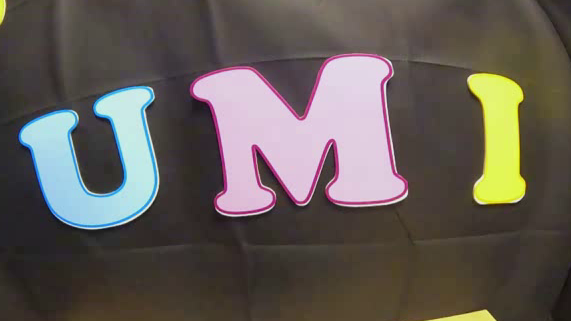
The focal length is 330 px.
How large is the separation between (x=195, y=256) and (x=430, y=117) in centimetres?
55.9

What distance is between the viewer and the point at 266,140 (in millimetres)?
571

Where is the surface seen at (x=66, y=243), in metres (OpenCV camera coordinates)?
(-0.492, 0.190, 0.579)

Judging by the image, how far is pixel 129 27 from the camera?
1.812ft

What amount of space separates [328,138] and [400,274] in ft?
1.118

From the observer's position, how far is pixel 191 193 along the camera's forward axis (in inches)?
22.95

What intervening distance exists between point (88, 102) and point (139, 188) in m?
0.235

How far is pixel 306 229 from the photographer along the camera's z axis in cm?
58.9

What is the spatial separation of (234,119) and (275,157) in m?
0.105

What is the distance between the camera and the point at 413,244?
593 millimetres

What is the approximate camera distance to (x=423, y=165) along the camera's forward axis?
1.883ft

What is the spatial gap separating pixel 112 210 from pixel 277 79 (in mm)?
436

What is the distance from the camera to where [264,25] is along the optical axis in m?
0.554

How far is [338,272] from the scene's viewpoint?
0.600 meters

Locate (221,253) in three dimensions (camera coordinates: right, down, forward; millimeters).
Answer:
(-124, 207, 596)

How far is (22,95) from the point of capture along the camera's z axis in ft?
1.773

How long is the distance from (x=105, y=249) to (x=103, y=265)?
0.048m

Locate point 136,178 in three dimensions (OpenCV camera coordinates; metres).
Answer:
(-0.287, 0.030, 0.577)
